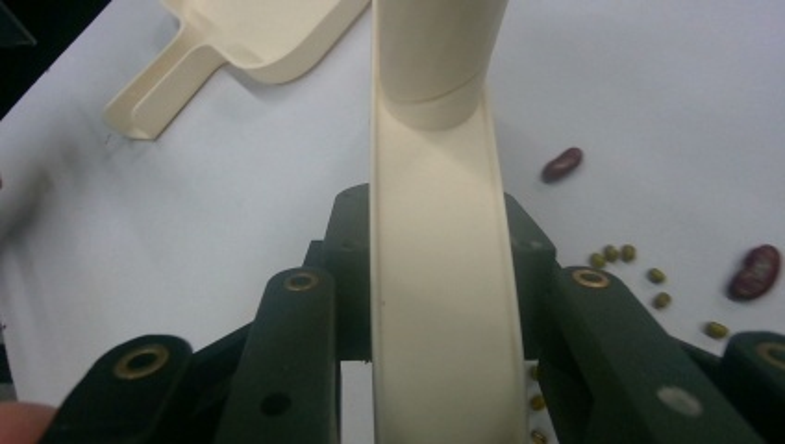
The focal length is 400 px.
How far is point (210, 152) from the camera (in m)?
0.236
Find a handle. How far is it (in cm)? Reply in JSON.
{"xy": [139, 111], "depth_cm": 24.5}
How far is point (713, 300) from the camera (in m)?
0.122
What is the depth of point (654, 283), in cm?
12.9
